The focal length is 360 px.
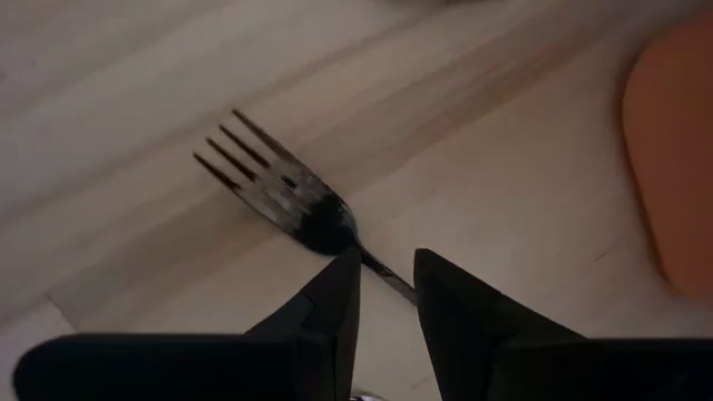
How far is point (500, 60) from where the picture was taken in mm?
164

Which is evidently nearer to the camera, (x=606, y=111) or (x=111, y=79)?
(x=111, y=79)

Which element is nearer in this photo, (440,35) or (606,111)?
(440,35)

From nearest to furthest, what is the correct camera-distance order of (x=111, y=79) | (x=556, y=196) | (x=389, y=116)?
(x=111, y=79), (x=389, y=116), (x=556, y=196)

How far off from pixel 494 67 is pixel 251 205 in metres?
0.12

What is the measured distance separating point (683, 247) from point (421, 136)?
139 millimetres

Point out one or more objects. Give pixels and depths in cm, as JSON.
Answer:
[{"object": "dark fork", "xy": [283, 192], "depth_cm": 13.9}]

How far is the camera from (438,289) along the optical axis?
0.270ft

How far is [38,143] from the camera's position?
115 millimetres

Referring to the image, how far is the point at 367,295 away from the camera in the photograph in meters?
0.15

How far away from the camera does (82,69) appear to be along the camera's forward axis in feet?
0.39

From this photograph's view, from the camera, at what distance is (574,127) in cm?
17.9

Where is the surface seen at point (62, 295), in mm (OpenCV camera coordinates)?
(-100, 31, 120)

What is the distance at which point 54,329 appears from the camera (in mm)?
120

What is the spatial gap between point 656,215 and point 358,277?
17.2cm

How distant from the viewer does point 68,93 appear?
0.12 metres

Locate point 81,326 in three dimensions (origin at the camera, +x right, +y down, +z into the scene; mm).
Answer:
(-95, 42, 122)

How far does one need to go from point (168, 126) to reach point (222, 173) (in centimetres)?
2.4
